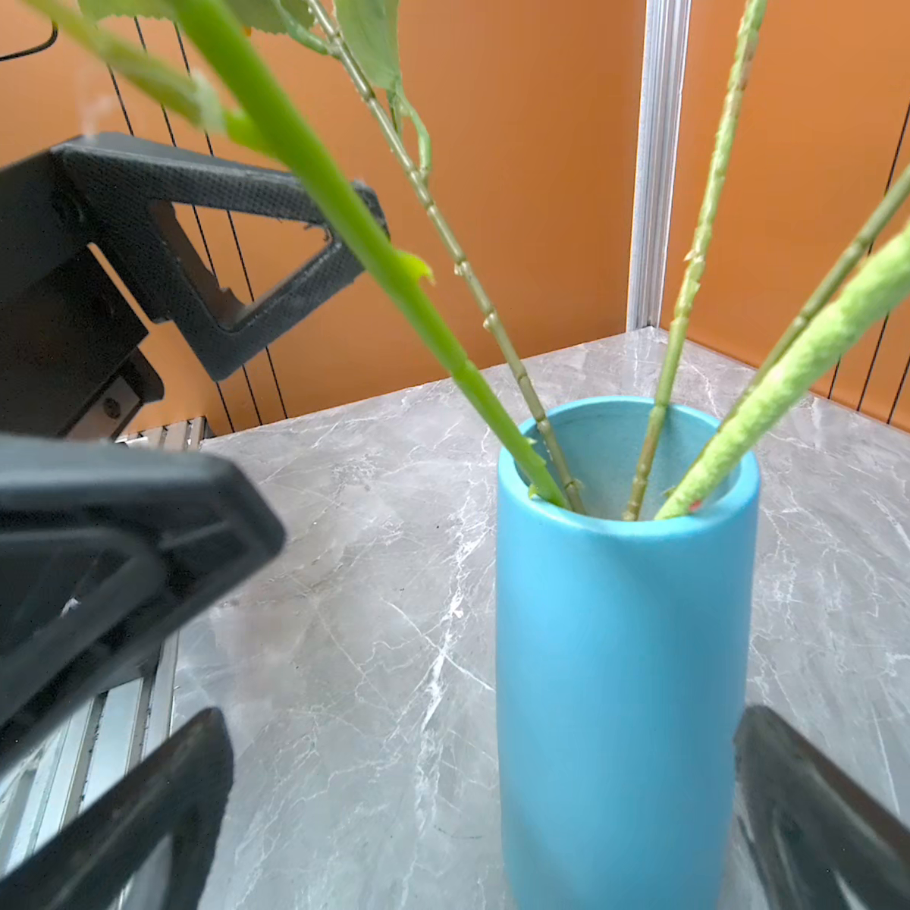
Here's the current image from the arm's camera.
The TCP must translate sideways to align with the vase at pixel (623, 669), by 37 millimetres to the right.
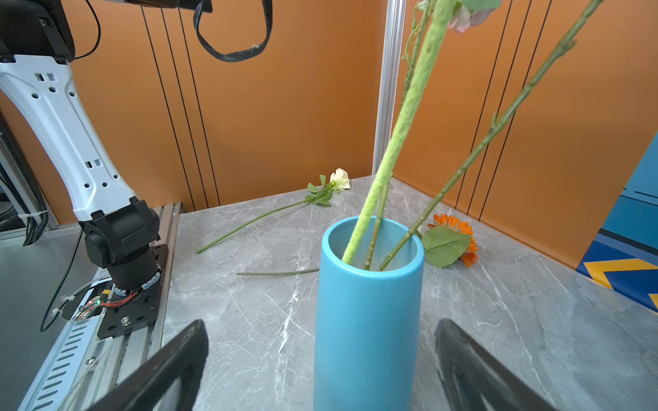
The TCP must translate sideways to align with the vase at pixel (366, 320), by 30 millimetres to the right.
